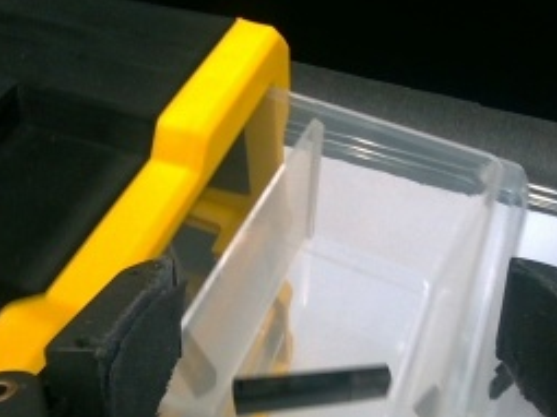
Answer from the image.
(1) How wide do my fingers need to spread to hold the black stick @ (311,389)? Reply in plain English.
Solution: The black stick @ (311,389): about 0.014 meters.
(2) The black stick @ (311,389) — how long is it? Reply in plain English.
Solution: Approximately 0.062 meters.
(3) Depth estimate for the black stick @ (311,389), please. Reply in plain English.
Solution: Maybe 0.189 meters.
